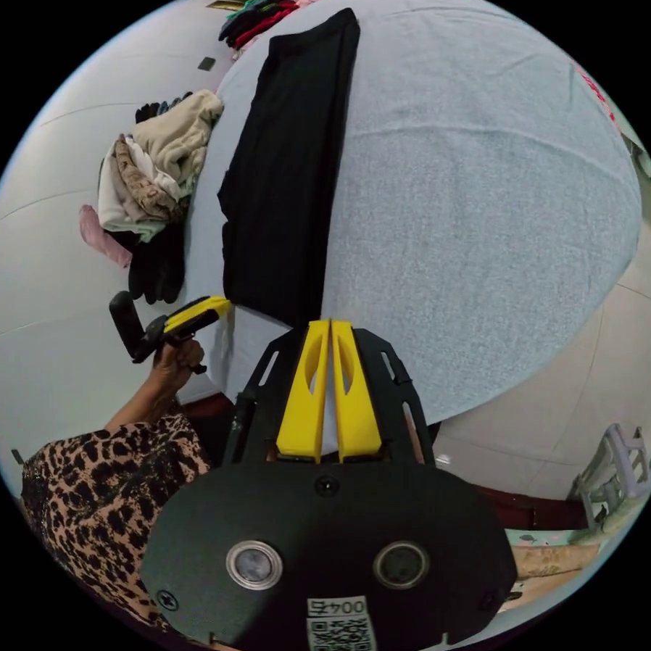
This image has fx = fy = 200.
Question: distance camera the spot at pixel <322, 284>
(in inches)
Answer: ~8.4 inches.

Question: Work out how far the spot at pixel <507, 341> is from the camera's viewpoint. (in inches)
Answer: ~4.2 inches.

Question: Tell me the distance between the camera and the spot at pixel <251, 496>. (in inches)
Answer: ~1.6 inches.

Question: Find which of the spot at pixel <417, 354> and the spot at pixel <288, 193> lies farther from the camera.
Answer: The spot at pixel <288, 193>.

